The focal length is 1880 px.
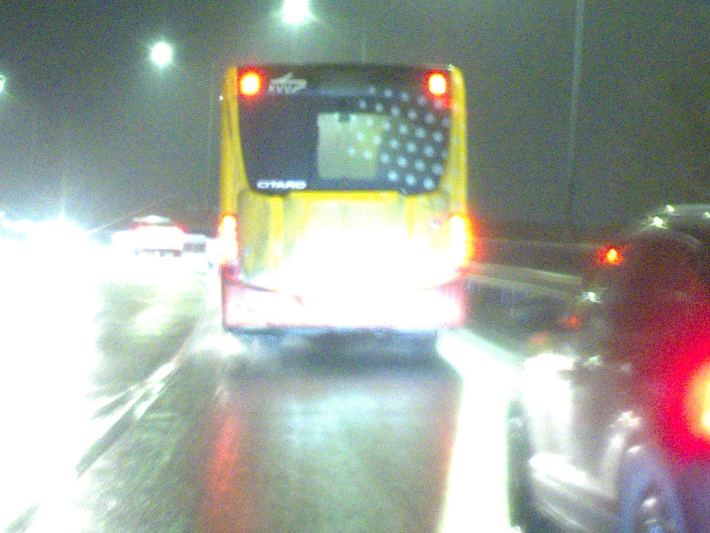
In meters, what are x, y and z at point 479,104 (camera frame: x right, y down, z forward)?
(1.22, -1.59, 18.54)

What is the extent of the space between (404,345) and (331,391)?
846mm

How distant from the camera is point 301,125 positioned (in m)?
18.5

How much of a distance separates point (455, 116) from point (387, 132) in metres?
0.69

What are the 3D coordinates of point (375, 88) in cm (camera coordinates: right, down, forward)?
(20, -174, 1848)

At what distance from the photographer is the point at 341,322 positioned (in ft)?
60.8

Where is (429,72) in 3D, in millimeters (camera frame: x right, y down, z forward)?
(730, -1898, 18492)

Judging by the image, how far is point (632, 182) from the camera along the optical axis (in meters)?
40.8

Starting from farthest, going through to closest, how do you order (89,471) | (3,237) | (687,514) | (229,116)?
(3,237), (229,116), (89,471), (687,514)

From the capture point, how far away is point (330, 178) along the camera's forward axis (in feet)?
60.5

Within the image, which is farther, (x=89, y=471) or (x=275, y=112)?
(x=275, y=112)

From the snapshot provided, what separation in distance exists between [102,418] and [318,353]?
4.37m

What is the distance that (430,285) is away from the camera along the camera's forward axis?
18.5 m

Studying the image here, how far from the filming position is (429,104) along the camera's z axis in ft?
60.7

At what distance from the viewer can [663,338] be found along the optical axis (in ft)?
22.8

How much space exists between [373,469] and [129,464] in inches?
266

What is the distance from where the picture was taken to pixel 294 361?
1864 cm

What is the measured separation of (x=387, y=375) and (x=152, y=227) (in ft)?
162

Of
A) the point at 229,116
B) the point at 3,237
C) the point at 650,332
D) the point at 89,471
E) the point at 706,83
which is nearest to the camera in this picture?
the point at 650,332

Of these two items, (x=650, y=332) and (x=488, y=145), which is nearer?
(x=650, y=332)

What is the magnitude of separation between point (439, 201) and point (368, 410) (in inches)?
84.8

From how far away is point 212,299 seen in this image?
18553mm
